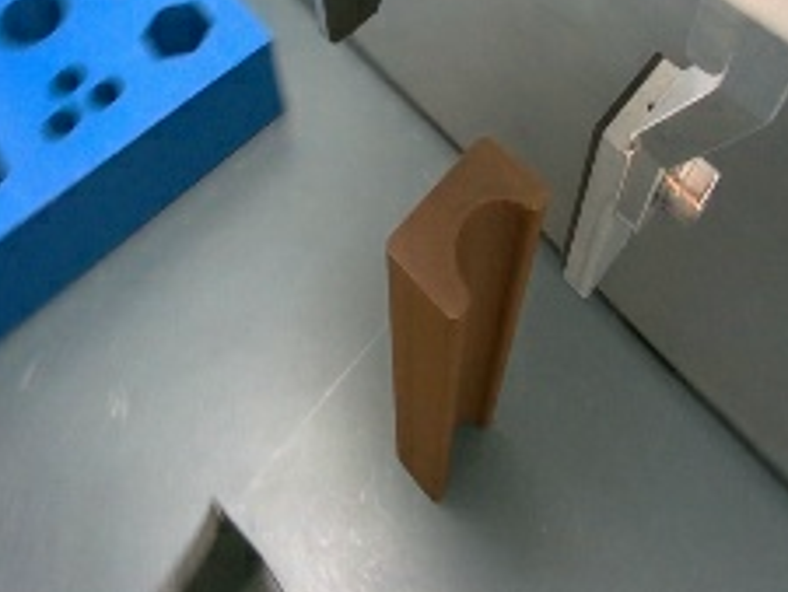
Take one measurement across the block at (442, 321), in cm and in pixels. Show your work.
Real size ~ 14.3 cm
Edge pixels: (407, 466), (488, 140)
Apparent size = sqrt((488 - 407)**2 + (466 - 140)**2) = 336 px
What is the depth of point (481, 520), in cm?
27.3
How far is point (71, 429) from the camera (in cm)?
28.7
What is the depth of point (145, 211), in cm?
34.0
